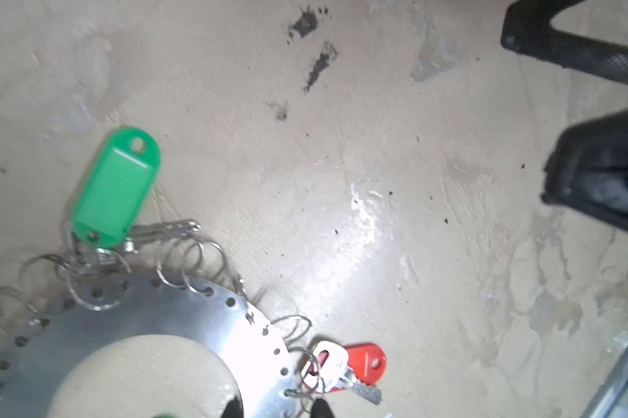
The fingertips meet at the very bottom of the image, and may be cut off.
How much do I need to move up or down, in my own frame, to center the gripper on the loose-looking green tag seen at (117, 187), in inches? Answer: 1.5 inches up
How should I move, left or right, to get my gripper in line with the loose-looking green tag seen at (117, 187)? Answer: Left
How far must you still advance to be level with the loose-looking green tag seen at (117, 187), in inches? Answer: 2.7 inches
